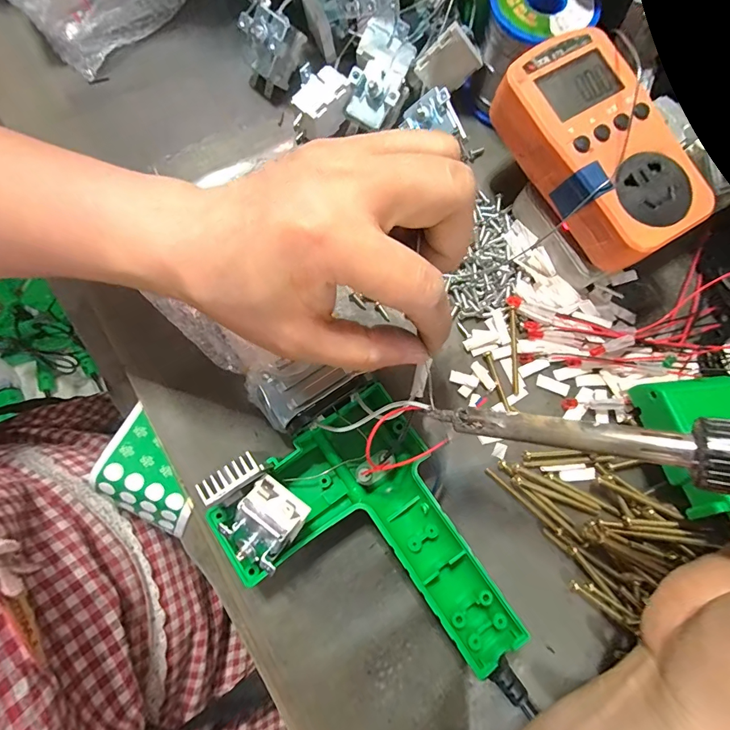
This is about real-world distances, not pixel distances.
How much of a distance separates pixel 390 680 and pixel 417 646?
2.3 cm

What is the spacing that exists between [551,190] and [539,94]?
1.95 inches

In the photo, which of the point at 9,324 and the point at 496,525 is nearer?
the point at 496,525

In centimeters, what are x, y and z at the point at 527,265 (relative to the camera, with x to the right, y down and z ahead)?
(10.7, -6.6, 26.1)

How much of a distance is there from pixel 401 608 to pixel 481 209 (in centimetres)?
25.8

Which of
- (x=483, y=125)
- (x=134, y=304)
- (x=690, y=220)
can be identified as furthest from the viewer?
(x=483, y=125)

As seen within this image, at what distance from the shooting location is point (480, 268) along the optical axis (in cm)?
26.1

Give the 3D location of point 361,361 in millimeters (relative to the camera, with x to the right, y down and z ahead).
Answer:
(-1, -1, 157)

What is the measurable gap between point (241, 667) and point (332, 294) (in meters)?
0.330

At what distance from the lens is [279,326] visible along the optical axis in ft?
0.480

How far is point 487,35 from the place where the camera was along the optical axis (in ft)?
0.850

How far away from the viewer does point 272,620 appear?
0.740 ft

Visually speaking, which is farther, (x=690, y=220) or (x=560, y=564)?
(x=560, y=564)

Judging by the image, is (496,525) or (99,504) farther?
(99,504)

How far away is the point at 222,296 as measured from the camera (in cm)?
14.3

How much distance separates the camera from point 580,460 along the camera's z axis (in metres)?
0.243

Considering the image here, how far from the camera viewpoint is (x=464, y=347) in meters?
0.256

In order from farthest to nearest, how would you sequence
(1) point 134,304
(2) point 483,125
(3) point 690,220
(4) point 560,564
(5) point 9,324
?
(5) point 9,324 → (2) point 483,125 → (1) point 134,304 → (4) point 560,564 → (3) point 690,220

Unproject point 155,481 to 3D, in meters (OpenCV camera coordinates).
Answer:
(-0.125, 0.070, 0.239)

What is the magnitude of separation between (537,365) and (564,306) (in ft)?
0.136

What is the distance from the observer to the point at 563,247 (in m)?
0.244

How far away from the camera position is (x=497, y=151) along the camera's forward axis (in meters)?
0.288

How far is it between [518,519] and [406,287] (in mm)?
179
